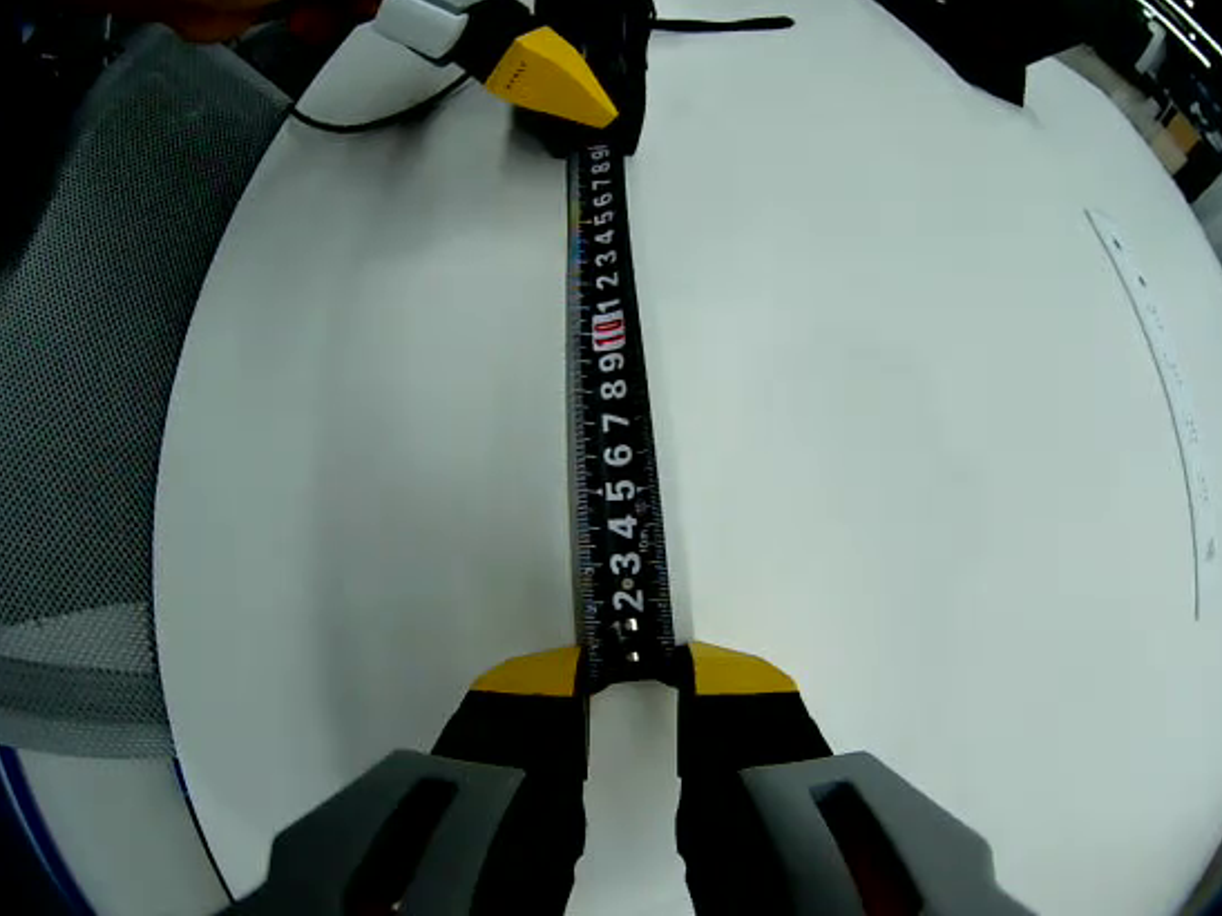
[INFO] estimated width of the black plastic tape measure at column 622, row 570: 2.3 cm.
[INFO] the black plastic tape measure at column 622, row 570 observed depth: 11.5 cm.
